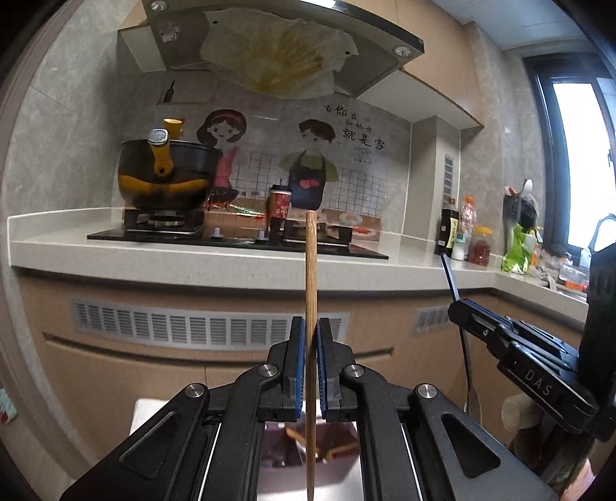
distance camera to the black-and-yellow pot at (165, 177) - 17 inches
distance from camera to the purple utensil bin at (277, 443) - 11 inches
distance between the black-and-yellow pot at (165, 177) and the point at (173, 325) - 13 inches
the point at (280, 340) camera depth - 17 inches
